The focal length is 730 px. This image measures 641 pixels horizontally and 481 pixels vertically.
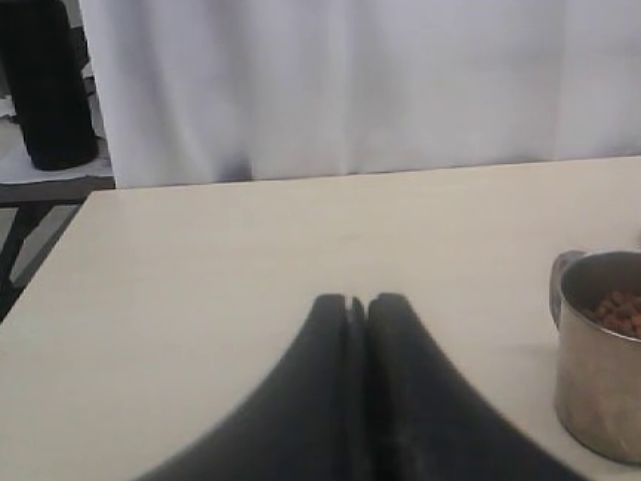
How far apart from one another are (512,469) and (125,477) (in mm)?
365

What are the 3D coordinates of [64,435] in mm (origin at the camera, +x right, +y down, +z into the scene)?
(-142, 108, 432)

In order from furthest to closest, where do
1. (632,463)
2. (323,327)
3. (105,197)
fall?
1. (105,197)
2. (632,463)
3. (323,327)

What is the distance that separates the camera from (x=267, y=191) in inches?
27.18

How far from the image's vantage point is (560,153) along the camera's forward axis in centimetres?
68.6

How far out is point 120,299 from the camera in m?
0.551

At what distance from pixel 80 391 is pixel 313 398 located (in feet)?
1.359

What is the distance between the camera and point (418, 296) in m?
0.513

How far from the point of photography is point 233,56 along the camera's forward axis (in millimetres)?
641

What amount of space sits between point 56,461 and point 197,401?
78mm

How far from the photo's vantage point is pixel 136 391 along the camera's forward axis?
0.457m

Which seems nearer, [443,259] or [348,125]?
[443,259]

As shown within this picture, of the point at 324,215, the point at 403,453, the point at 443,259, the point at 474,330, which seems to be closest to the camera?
the point at 403,453

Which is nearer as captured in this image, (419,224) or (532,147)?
(419,224)

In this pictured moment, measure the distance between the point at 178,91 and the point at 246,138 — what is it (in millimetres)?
74

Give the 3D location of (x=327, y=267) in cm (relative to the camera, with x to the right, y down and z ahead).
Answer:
(0.6, 2.0, 55.8)

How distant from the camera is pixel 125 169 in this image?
0.707 meters

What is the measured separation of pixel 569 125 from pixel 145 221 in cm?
39.9

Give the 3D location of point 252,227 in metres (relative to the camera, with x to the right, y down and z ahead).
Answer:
(-0.058, -0.012, 0.628)

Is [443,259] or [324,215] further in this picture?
[324,215]

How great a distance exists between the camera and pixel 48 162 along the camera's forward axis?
800mm

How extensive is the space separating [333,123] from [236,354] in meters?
0.275

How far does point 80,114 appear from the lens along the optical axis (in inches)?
31.31
